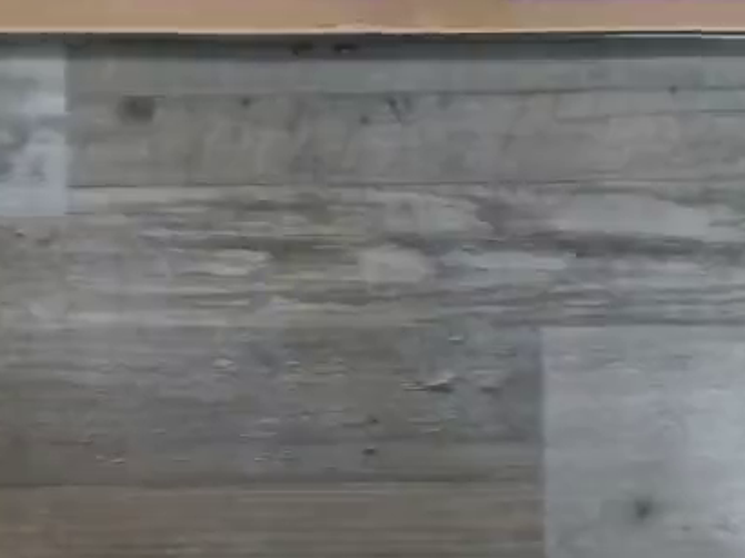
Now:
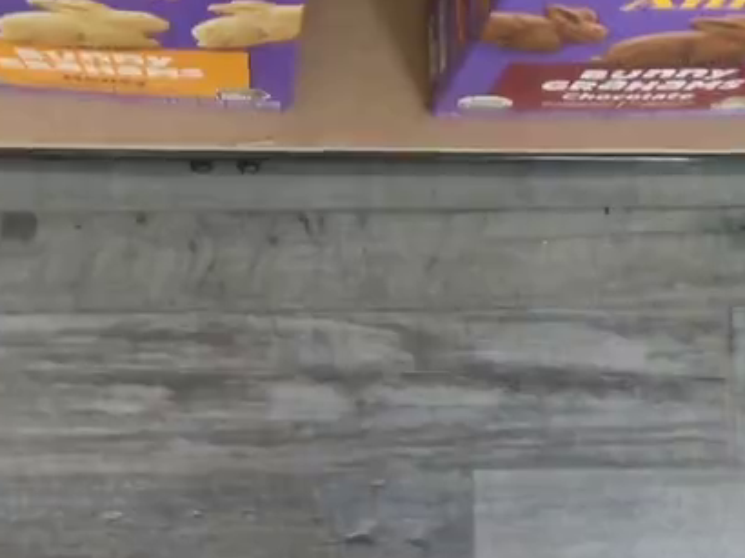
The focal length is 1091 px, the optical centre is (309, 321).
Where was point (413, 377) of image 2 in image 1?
[489, 243]
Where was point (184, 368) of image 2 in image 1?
[284, 234]
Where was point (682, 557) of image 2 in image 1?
[732, 406]
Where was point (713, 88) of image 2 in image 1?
out of view
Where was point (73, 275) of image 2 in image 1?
[186, 152]
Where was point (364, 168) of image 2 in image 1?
[447, 53]
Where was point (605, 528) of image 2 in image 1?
[663, 379]
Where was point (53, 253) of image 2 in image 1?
[169, 132]
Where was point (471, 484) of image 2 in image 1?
[540, 339]
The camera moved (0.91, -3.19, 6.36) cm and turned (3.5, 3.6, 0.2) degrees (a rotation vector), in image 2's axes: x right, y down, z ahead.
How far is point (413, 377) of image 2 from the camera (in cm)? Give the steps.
In image 1: (489, 243)
Lens distortion: small
Corrected for the turn = (489, 243) rotated by (-3.5, -3.6, -0.2) degrees = (419, 310)
Shift in y = 310 - 377 = -67 px
Pixels from centre = 310 - 321 = -11 px
Depth = (focal length · move down - pixels from centre · move ahead) / shift = (1091 · (-3.19) - (-11) · 6.36) / (-67) = (-3480.29 - (-69.96)) / (-67) = -3410.33 / (-67) = 50.9 cm
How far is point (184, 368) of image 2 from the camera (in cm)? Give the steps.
In image 1: (284, 234)
Lens distortion: small
Corrected for the turn = (284, 234) rotated by (-3.5, -3.6, -0.2) degrees = (215, 301)
Shift in y = 301 - 368 = -67 px
Pixels from centre = 301 - 321 = -20 px
Depth = (focal length · move down - pixels from centre · move ahead) / shift = (1091 · (-3.19) - (-20) · 6.36) / (-67) = (-3480.29 - (-127.2)) / (-67) = -3353.09 / (-67) = 50.0 cm
